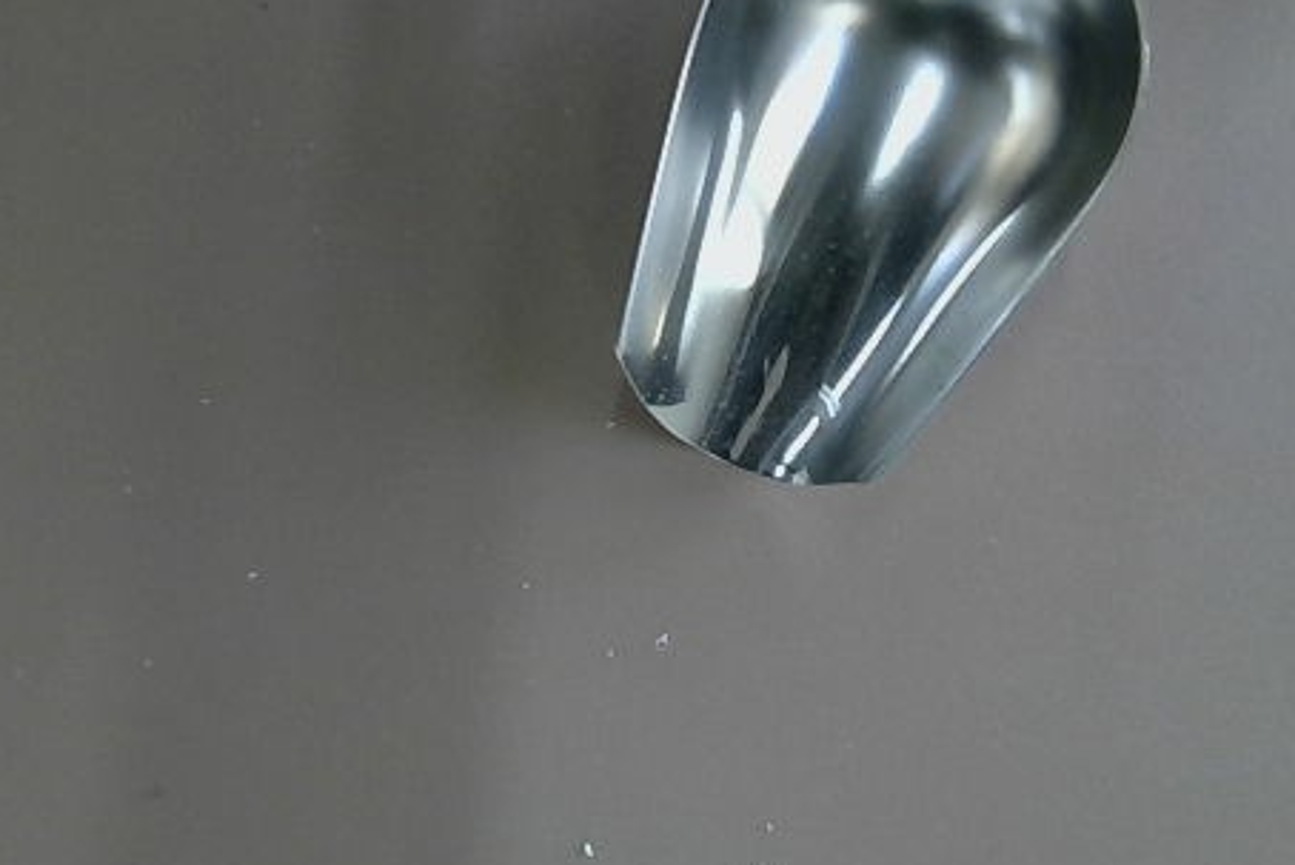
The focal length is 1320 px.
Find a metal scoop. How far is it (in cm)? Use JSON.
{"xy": [888, 147], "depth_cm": 30.4}
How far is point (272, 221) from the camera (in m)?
0.32
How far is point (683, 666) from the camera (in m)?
0.33
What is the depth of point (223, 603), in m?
0.32
